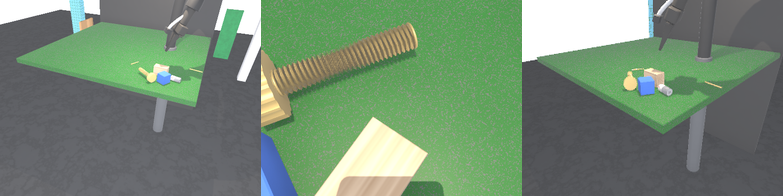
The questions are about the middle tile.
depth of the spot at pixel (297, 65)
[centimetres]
20.8 cm
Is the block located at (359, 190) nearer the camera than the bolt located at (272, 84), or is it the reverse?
The block
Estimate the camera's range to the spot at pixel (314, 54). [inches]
9.6 in
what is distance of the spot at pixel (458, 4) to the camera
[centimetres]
26.0 cm
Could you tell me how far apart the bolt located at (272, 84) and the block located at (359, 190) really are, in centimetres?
9.1 cm
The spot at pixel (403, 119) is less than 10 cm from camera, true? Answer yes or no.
No
